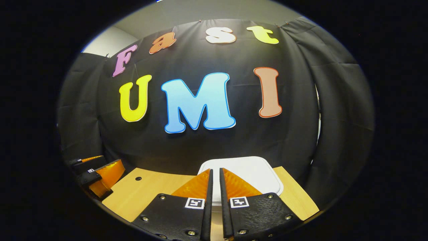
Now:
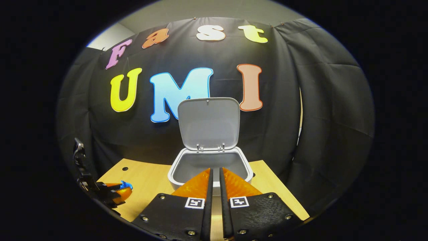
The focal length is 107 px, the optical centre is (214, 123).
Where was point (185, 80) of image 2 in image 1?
[200, 87]
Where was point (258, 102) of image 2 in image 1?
[278, 107]
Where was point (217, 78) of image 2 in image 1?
[234, 83]
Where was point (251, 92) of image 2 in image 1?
[270, 97]
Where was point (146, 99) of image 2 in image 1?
[159, 108]
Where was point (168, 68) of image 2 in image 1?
[180, 74]
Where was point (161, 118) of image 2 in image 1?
[176, 129]
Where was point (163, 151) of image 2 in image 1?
[179, 162]
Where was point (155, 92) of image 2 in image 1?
[168, 100]
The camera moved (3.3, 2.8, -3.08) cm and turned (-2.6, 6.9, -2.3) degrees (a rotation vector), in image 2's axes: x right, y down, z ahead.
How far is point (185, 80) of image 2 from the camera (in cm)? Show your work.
Same point in image 1: (200, 87)
Lens distortion: too large to triangulate
Estimated depth ≈ 49.6 cm
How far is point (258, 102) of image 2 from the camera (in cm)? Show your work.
Same point in image 1: (278, 107)
Lens distortion: too large to triangulate
Estimated depth ≈ 57.1 cm
